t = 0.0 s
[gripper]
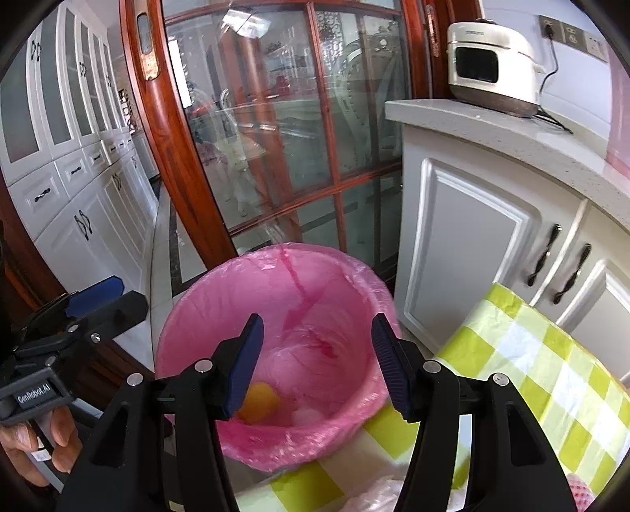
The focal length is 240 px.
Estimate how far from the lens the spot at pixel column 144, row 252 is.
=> It's 148.1 centimetres away.
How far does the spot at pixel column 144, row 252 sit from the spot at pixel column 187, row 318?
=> roughly 166.4 centimetres
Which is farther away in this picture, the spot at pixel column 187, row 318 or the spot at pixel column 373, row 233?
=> I think the spot at pixel column 373, row 233.
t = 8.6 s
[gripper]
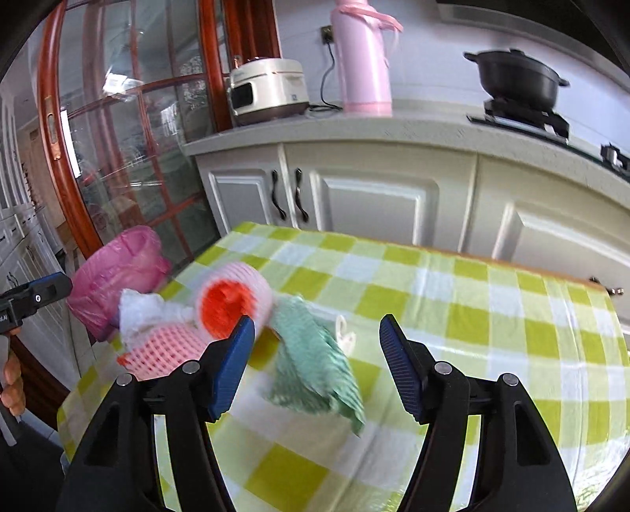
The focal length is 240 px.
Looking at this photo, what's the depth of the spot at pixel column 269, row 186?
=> It's about 56.1 centimetres away.
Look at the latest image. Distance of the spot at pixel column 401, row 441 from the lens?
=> Looks like 15.6 centimetres.
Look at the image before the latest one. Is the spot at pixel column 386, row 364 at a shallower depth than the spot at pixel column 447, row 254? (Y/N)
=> Y
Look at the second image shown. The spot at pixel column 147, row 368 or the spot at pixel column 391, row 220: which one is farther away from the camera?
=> My answer is the spot at pixel column 391, row 220.
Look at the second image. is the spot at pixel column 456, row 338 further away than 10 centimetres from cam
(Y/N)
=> Y
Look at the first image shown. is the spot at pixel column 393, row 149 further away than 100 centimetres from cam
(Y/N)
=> N
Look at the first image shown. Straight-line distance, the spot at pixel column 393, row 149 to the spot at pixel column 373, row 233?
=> Around 29.7 centimetres, point to point.
